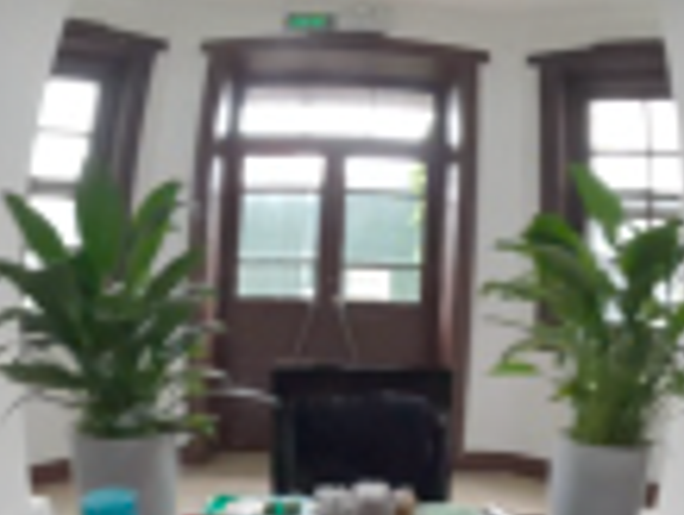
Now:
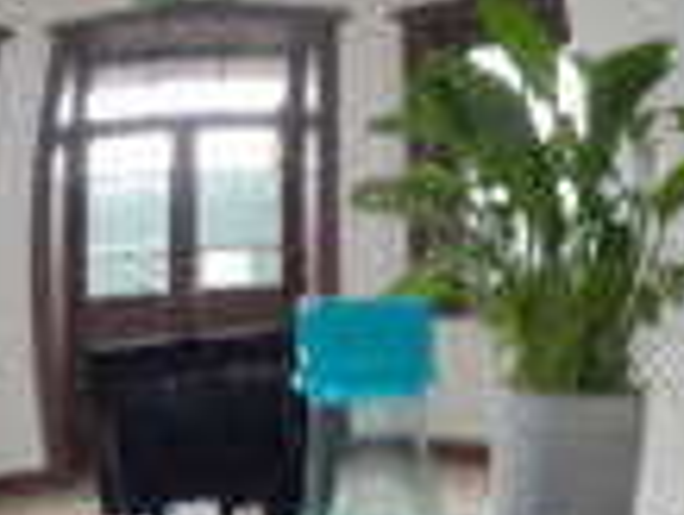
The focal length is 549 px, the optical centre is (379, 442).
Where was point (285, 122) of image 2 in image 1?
[429, 154]
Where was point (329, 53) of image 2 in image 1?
[469, 92]
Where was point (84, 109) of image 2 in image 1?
[239, 124]
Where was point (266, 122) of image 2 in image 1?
[411, 152]
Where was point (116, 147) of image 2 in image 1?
[269, 162]
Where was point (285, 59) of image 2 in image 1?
[430, 94]
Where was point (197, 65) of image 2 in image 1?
[347, 90]
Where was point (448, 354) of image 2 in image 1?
hidden
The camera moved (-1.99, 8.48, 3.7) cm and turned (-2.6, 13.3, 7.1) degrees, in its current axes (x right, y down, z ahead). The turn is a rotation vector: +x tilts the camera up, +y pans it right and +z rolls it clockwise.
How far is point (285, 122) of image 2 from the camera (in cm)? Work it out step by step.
In image 1: (429, 154)
Lens distortion: too large to triangulate
Depth by eye ≈ 377.2 cm
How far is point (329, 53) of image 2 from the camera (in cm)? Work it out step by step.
In image 1: (469, 92)
Lens distortion: too large to triangulate
Depth by eye ≈ 346.3 cm
